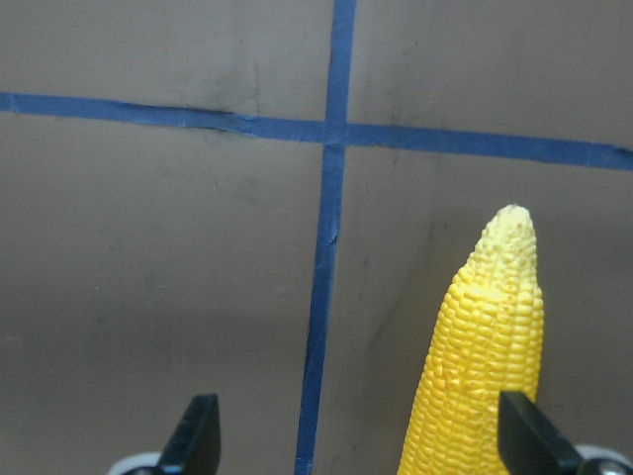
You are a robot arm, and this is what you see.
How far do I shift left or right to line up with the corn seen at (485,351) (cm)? 5.3 cm right
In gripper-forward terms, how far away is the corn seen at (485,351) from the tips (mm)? Approx. 20 mm
